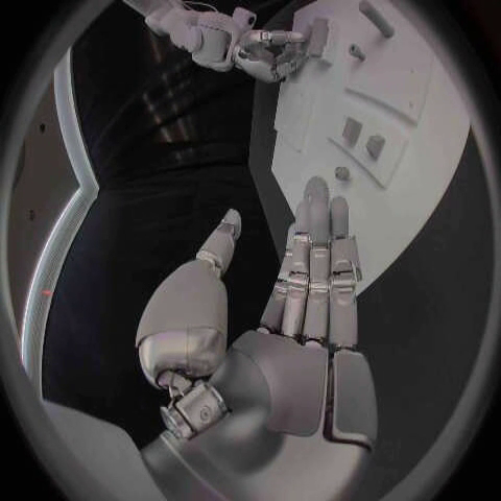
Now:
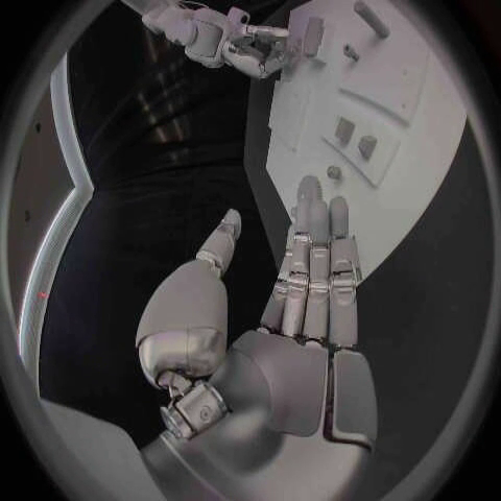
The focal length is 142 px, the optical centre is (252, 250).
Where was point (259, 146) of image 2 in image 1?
[264, 147]
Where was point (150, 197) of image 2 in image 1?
[155, 197]
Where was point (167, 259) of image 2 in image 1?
[171, 259]
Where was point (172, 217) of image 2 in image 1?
[176, 217]
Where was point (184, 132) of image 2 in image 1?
[188, 132]
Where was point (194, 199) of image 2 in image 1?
[198, 200]
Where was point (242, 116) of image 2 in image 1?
[247, 117]
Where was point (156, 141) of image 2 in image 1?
[160, 141]
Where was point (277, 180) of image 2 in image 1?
[282, 180]
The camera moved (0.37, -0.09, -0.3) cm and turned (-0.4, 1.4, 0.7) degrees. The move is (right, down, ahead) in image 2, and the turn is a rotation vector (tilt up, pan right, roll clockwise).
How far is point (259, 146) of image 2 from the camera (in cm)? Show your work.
In image 1: (264, 147)
Lens distortion: too large to triangulate
Depth by eye ≈ 47.9 cm
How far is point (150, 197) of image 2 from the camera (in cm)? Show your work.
In image 1: (155, 197)
Lens distortion: too large to triangulate
Depth by eye ≈ 103.2 cm
